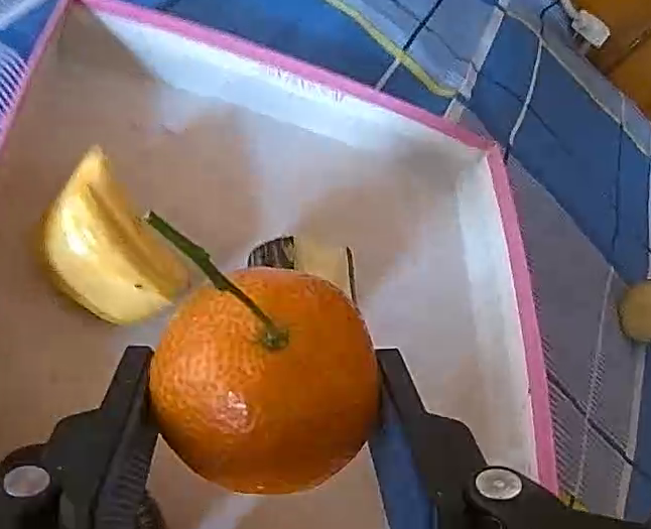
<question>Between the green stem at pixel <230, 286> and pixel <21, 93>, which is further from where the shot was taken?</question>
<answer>Pixel <21, 93></answer>
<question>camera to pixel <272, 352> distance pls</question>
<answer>9.8 centimeters</answer>
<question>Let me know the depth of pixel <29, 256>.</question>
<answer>16.6 centimeters</answer>
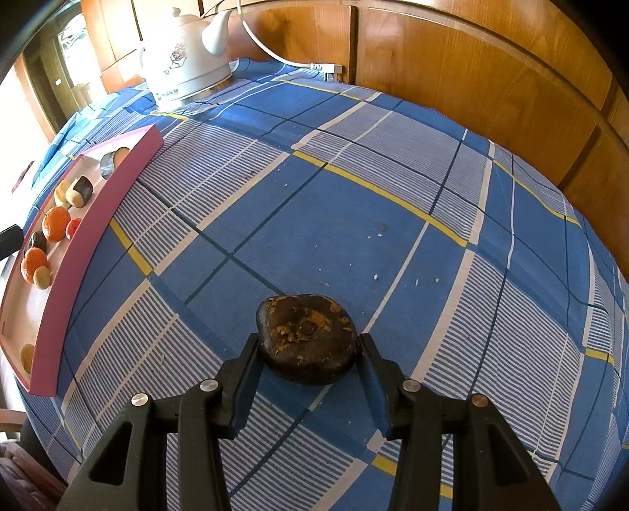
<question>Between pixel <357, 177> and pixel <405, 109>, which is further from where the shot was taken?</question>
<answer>Pixel <405, 109></answer>
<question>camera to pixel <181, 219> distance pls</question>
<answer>16.7 centimeters</answer>
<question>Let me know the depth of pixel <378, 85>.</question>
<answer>29.0 centimeters</answer>
